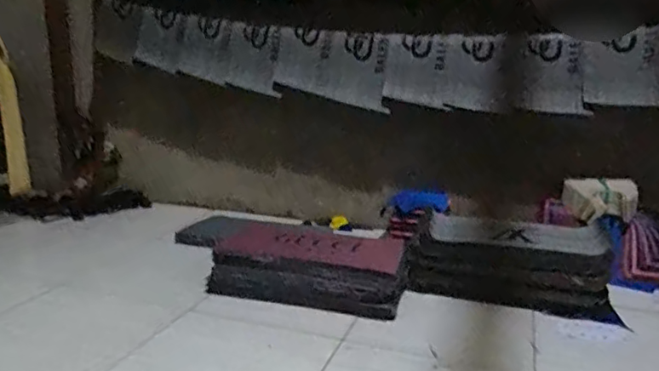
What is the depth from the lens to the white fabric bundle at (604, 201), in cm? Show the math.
Edge pixels: (561, 200), (638, 200)
True span across the line of sight ≈ 22.8 cm
Span in pixels = 638 − 561 = 77 px
Focal length ≈ 540 px
Depth = focal length × true span ÷ span in pixels = 540 × 22.8 ÷ 77 = 159.9 cm
